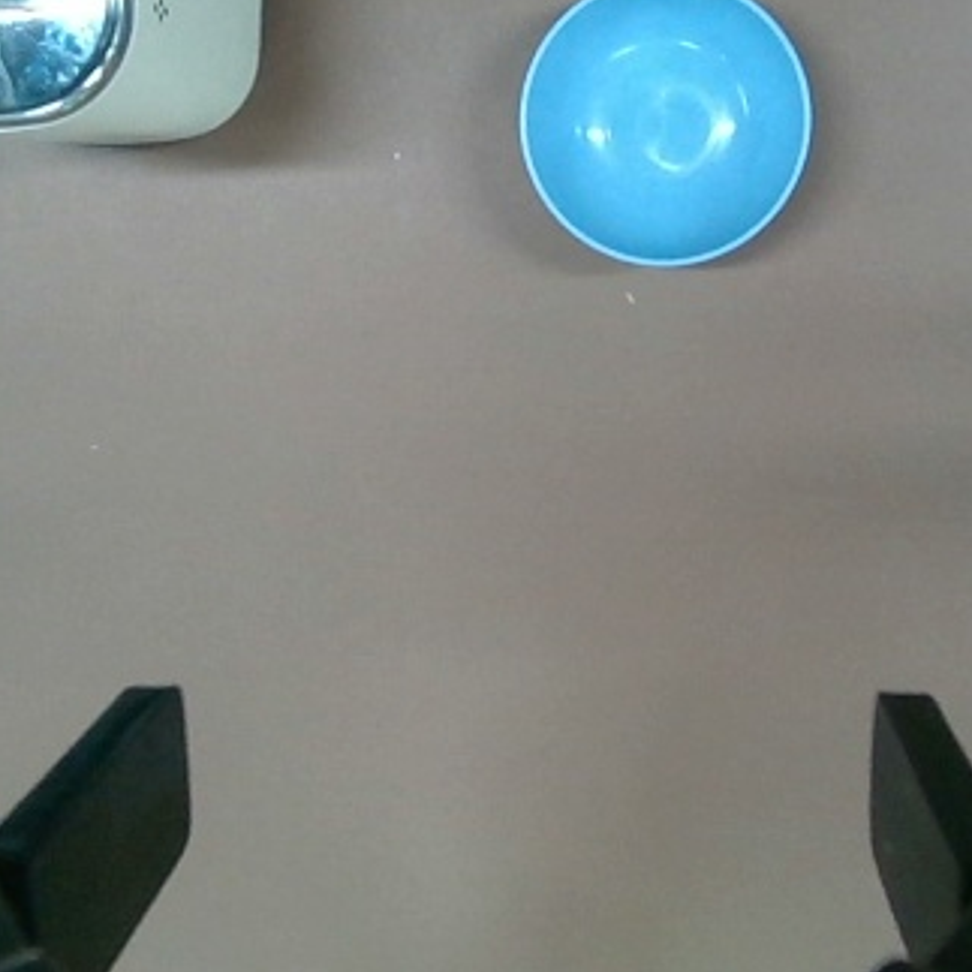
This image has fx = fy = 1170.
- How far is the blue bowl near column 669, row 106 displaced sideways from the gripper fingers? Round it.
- 4 centimeters to the right.
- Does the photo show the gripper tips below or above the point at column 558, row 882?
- Above.
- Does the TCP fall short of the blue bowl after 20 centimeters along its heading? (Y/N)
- Y.
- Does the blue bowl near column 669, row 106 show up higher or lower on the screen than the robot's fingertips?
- Higher.
